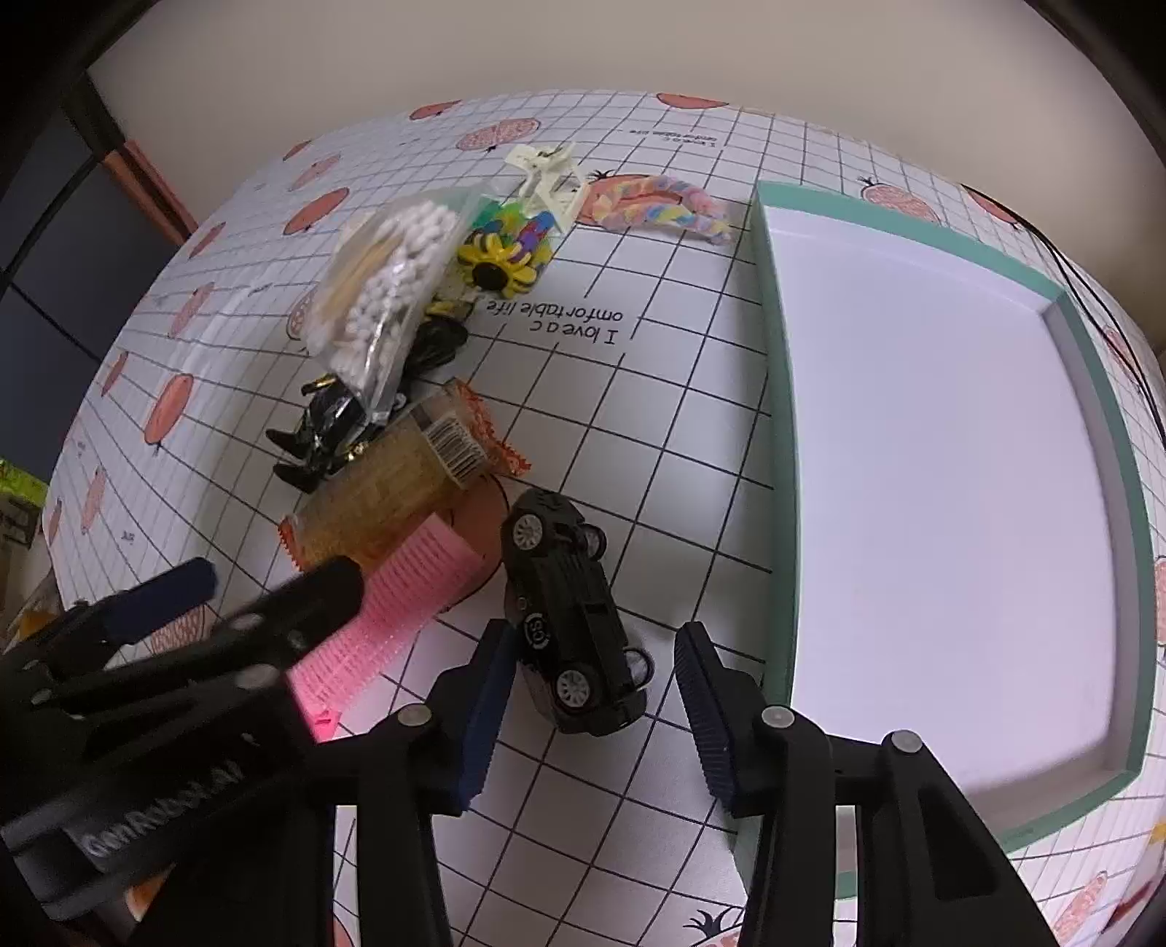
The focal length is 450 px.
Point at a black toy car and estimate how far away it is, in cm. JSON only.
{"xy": [581, 666], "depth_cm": 10.5}
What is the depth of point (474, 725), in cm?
7.4
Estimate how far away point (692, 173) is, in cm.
21.5
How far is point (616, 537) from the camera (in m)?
0.142
